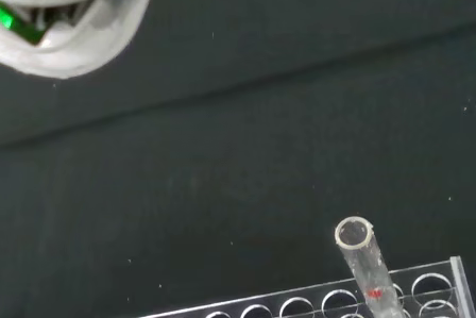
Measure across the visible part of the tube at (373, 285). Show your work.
Real size ≈ 1.5 cm
Edge pixels: (362, 291), (390, 277)
Apparent size = √((390 − 362)² + (291 − 277)²) = 31 px
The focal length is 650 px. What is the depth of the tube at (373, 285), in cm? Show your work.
Distance = focal length × real size ÷ apparent size = 650 × 1.5 ÷ 31 = 31.5 cm
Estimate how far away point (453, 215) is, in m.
0.43
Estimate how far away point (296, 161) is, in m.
0.49
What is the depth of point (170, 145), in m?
0.56
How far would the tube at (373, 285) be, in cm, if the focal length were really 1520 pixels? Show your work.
Distance = focal length × real size ÷ apparent size = 1520 × 1.5 ÷ 31 = 73.5 cm
